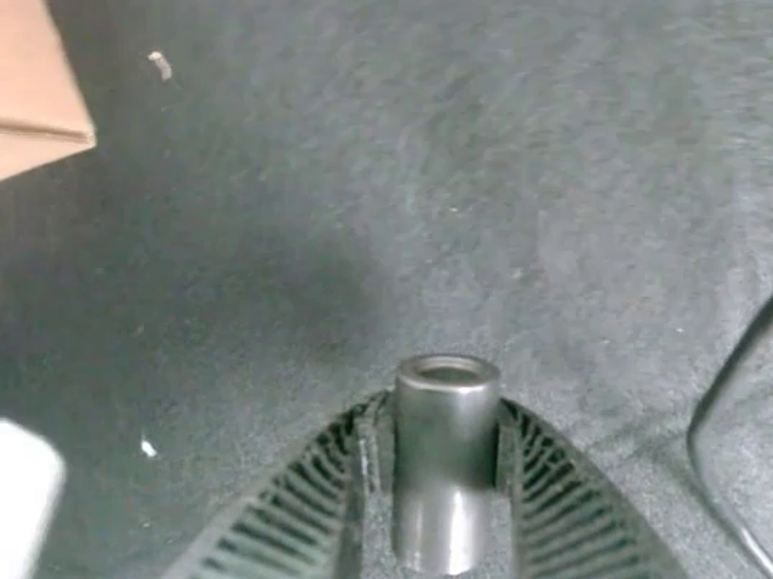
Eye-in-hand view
[INFO] the dark metal sleeve at (445, 455) width (real): 1.9 centimetres
[INFO] depth to the dark metal sleeve at (445, 455): 11.5 centimetres
[INFO] the dark metal sleeve at (445, 455) real-world length: 4.1 centimetres
